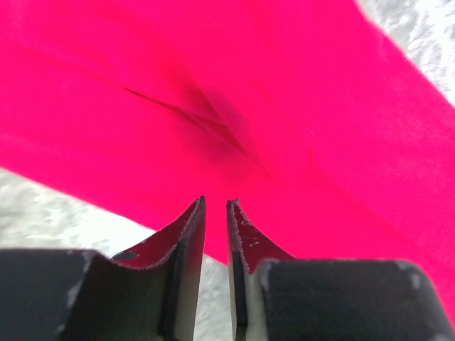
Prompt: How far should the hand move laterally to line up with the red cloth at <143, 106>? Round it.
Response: Left 5 cm

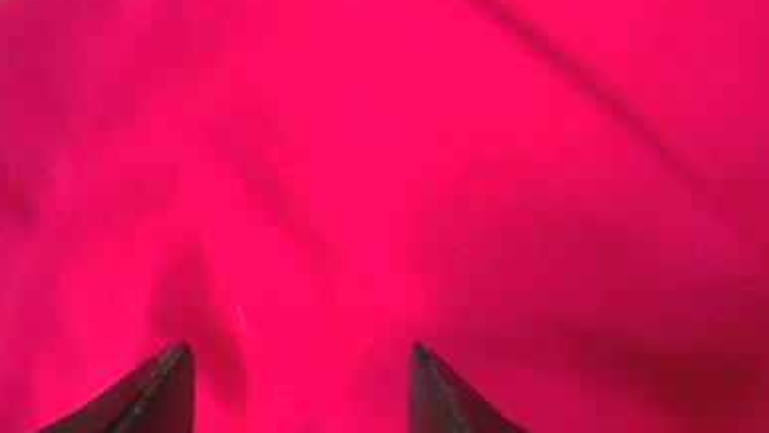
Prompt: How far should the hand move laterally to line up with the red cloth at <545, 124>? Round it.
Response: Right 5 cm

